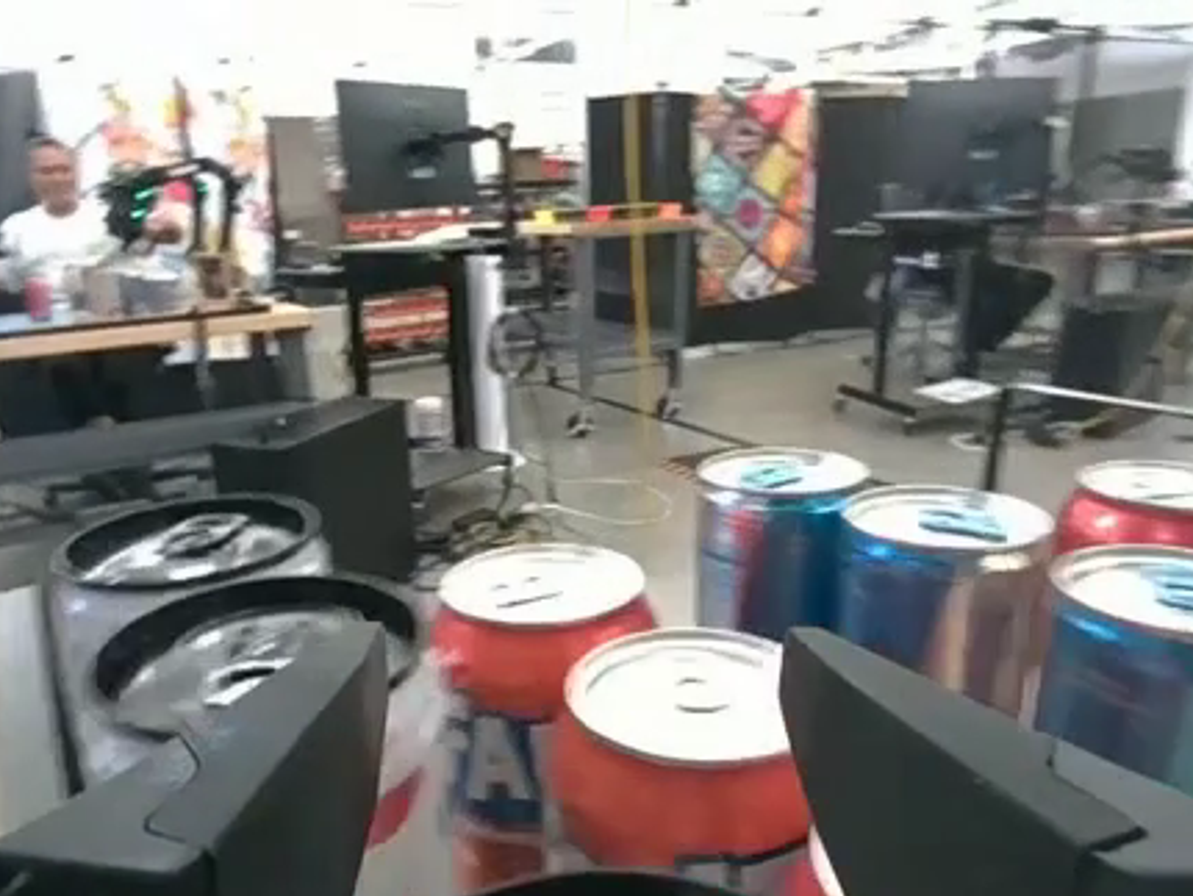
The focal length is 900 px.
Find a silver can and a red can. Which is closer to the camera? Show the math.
Silver can: at (167, 550), depth: about 18.7 cm
Red can: at (536, 597), depth: about 23.7 cm
Compare the depths: 18.7 < 23.7
Closer: silver can
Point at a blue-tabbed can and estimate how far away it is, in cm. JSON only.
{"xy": [1191, 683], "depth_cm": 18.0}
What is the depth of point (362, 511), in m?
2.54
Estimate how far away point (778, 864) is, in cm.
16.6
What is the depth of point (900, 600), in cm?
23.8
